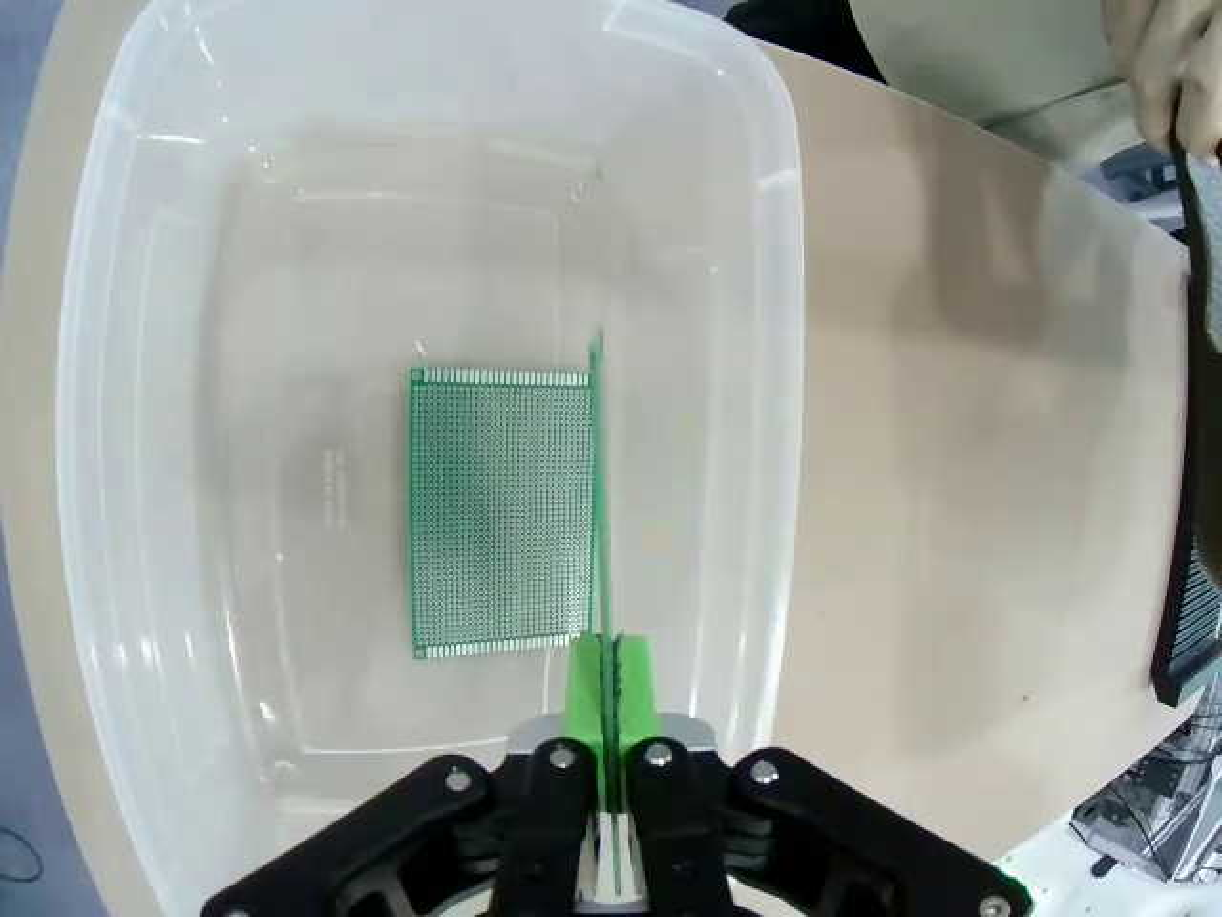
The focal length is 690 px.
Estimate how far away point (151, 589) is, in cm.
22.8
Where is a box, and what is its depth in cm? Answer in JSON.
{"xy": [764, 304], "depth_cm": 21.2}
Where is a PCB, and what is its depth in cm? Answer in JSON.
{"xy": [503, 512], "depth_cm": 28.1}
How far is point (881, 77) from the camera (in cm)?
45.2
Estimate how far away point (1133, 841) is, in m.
1.44
